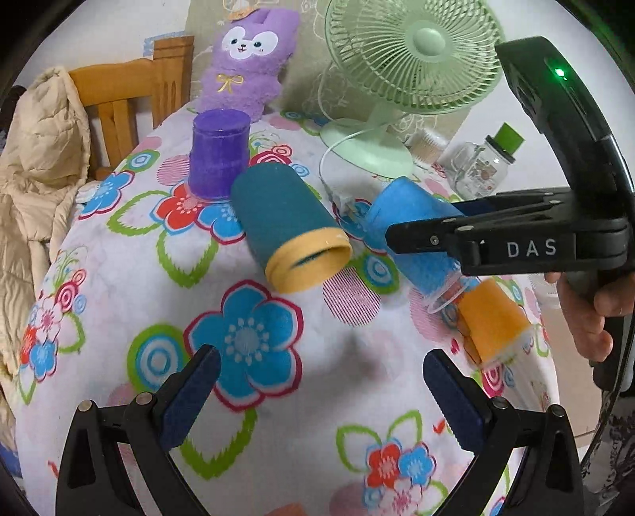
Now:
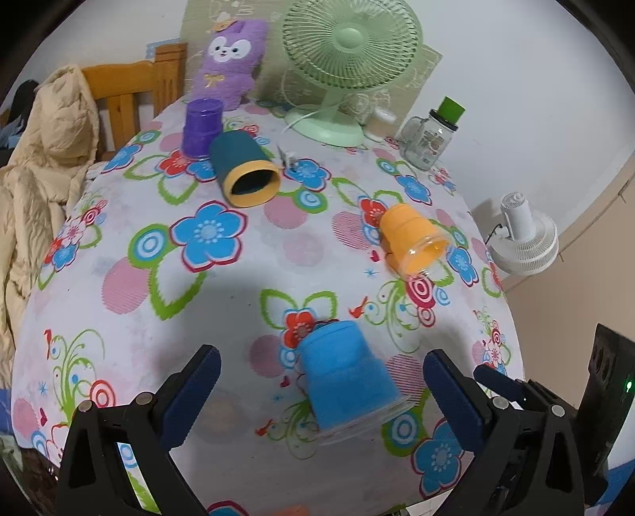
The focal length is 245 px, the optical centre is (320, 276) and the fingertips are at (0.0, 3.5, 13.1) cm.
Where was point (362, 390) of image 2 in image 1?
out of view
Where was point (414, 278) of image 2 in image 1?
[489, 365]
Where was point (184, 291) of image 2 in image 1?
[228, 441]
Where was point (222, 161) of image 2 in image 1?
[258, 218]
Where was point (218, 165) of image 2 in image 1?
[247, 218]
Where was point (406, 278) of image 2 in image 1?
[482, 368]
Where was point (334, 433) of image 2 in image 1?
out of view
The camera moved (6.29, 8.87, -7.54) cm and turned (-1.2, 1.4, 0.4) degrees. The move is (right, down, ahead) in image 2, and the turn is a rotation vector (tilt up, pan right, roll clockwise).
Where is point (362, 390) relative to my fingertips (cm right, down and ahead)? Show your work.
Same point in image 1: out of view, so can't triangulate
Estimated depth ≈ 14.2 cm
Right of the camera ≈ 2.7 cm
Down from the camera ≈ 7.3 cm
From the fingertips = (right, down, depth) - fingertips = (2.7, 7.3, 14.2) - (0.0, 3.5, 13.1) = (2.7, 3.8, 1.1) cm
Between the fingers? no
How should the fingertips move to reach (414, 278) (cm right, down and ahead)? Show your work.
Same point in image 1: (489, 365)
Lens distortion: too large to triangulate
Estimated depth ≈ 29.5 cm
Right of the camera ≈ 12.0 cm
Down from the camera ≈ 0.2 cm
From the fingertips = (right, down, depth) - fingertips = (12.0, 0.2, 29.5) - (0.0, 3.5, 13.1) = (12.0, -3.3, 16.4) cm
Between the fingers? no
